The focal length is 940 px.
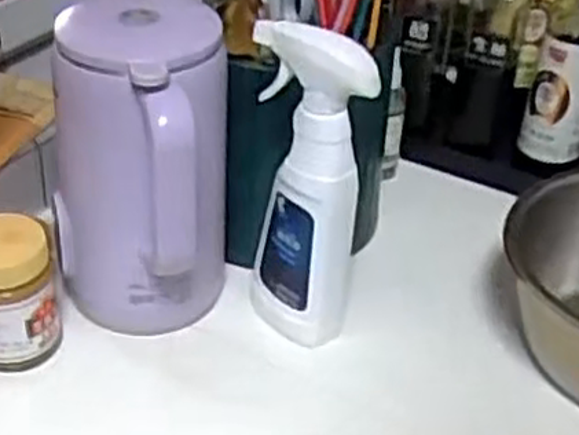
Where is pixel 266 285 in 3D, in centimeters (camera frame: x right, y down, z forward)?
(-2.1, 5.9, 81.1)

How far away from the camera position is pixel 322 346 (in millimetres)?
790

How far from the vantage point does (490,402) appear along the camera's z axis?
29.68 inches

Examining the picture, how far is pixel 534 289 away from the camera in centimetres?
73.0

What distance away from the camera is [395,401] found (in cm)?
74.6

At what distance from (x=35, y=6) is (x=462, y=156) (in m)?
0.469

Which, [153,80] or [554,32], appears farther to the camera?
[554,32]

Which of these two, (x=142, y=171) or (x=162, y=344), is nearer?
(x=142, y=171)

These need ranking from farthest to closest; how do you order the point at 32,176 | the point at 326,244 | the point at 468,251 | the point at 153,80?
the point at 468,251 > the point at 32,176 > the point at 326,244 > the point at 153,80

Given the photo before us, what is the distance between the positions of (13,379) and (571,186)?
50.5cm

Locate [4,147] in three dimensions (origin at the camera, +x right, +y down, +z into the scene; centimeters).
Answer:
(-25.7, -6.3, 83.1)

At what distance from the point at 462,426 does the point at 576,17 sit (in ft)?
1.475

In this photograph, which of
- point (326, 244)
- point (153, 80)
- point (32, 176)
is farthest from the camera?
point (32, 176)

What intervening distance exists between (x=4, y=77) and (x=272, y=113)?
0.341 m

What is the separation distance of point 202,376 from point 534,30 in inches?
21.89

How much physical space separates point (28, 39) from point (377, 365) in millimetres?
492

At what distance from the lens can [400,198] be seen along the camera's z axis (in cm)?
100.5

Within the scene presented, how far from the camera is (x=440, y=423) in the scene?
73.7 centimetres

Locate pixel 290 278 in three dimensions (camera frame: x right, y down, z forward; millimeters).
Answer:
(0, 50, 777)

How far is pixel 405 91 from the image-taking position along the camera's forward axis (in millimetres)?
1002

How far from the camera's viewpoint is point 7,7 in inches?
36.63

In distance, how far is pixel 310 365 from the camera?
77.4 centimetres

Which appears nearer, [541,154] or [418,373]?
[418,373]
